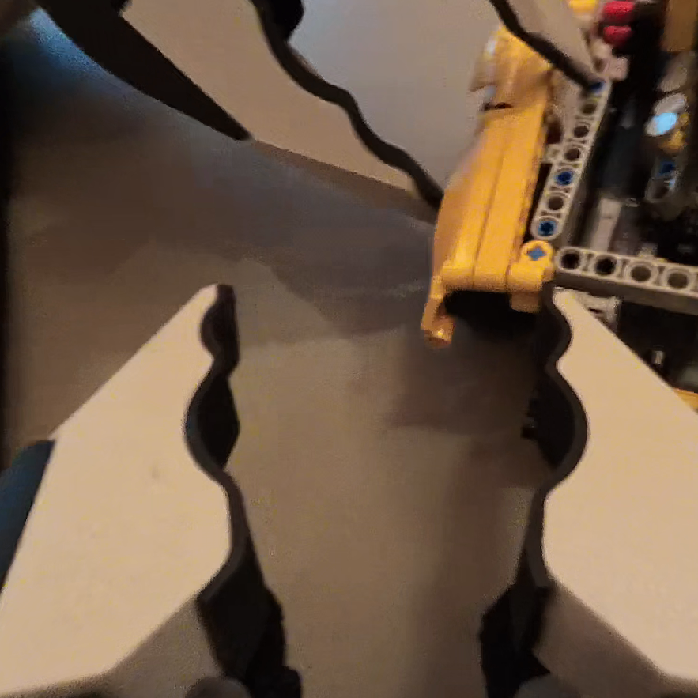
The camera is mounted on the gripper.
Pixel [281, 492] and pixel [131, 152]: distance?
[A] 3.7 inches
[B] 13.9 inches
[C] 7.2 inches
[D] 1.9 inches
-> [C]
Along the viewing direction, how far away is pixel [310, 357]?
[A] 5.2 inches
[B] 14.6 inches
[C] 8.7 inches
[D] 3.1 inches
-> [C]
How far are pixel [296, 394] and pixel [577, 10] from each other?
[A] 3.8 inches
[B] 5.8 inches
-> [B]
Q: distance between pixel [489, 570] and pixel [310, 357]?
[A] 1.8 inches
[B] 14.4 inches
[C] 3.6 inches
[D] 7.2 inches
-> [C]
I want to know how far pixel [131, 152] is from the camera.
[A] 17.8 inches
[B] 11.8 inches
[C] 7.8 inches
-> [B]
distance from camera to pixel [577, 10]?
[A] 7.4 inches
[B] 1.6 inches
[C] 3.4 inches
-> [A]
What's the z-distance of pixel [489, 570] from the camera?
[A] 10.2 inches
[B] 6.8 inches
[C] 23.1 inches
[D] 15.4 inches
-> [B]
